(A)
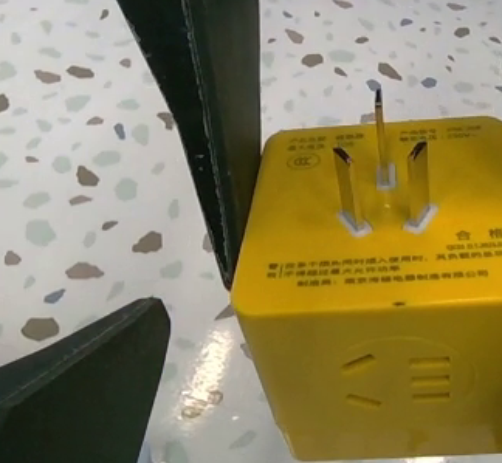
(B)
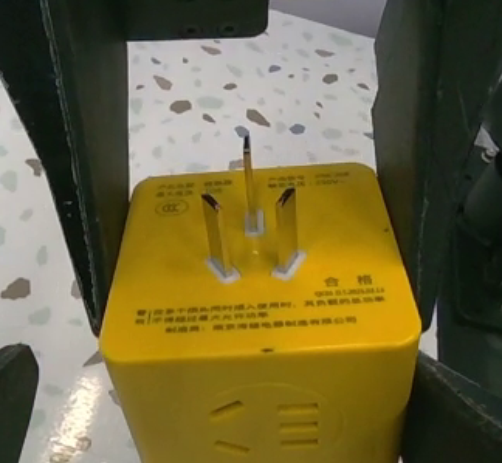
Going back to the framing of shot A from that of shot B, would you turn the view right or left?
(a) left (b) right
a
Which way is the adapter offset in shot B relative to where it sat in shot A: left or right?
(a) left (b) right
a
